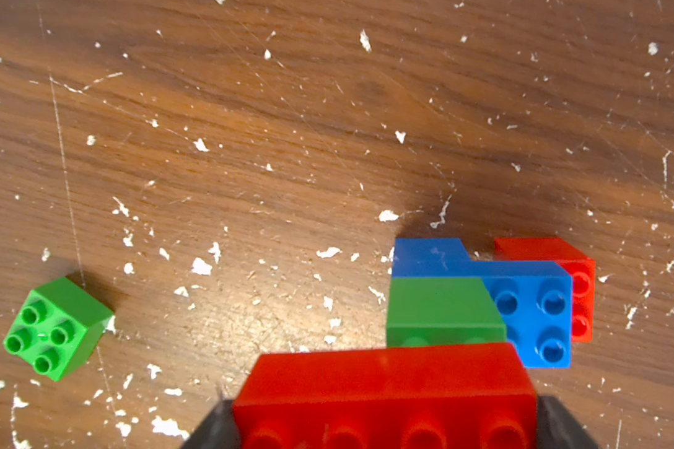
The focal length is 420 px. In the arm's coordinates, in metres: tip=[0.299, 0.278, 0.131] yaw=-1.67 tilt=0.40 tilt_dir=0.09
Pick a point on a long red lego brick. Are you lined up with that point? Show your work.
Long red lego brick: pixel (386, 440)
Going straight down, the gripper lands at: (378, 427)
Gap right in the picture: about 0.002 m
Gap up in the picture: about 0.005 m, after correcting for the viewing angle (in raw pixels, the point is below the landing spot)
Picture right, in the arm's axes = (cos(yaw), sin(yaw)) = (cos(-1.67), sin(-1.67)) = (-0.099, -0.995)
Picture up, in the arm's axes = (-sin(yaw), cos(yaw)) = (0.995, -0.099)
Move = gap right * picture right + gap up * picture up = 0.002 * (-0.099, -0.995) + 0.005 * (0.995, -0.099) = (0.005, -0.002) m
Target = tip + move = (0.299, 0.278) + (0.005, -0.002) = (0.304, 0.276) m
Length of the move = sqrt(0.005^2 + (-0.002)^2) = 0.005 m
Lined up (within 0.02 m)? 0.005 < 0.02, so yes
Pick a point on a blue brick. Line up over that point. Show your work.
Blue brick: pixel (531, 288)
Going straight down, the gripper lands at: (378, 427)
Gap right in the picture: about 0.048 m
Gap up in the picture: about 0.016 m
Picture right, in the arm's axes = (cos(yaw), sin(yaw)) = (cos(-1.67), sin(-1.67)) = (-0.099, -0.995)
Picture up, in the arm's axes = (-sin(yaw), cos(yaw)) = (0.995, -0.099)
Move = gap right * picture right + gap up * picture up = 0.048 * (-0.099, -0.995) + 0.016 * (0.995, -0.099) = (0.011, -0.049) m
Target = tip + move = (0.299, 0.278) + (0.011, -0.049) = (0.310, 0.229) m
Length of the move = sqrt(0.011^2 + (-0.049)^2) = 0.050 m
Lined up to begin with (within 0.02 m)? 0.050 >= 0.02, so no
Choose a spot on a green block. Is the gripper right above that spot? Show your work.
Green block: pixel (60, 324)
Going straight down, the gripper lands at: (378, 427)
Gap right in the picture: about -0.160 m
Gap up in the picture: about -0.017 m, after correcting for the viewing angle (in raw pixels, the point is above the landing spot)
Picture right, in the arm's axes = (cos(yaw), sin(yaw)) = (cos(-1.67), sin(-1.67)) = (-0.099, -0.995)
Picture up, in the arm's axes = (-sin(yaw), cos(yaw)) = (0.995, -0.099)
Move = gap right * picture right + gap up * picture up = -0.160 * (-0.099, -0.995) + (-0.017) * (0.995, -0.099) = (-0.001, 0.161) m
Target = tip + move = (0.299, 0.278) + (-0.001, 0.161) = (0.298, 0.439) m
Length of the move = sqrt((-0.001)^2 + 0.161^2) = 0.161 m
Lined up (within 0.02 m)? 0.161 >= 0.02, so no
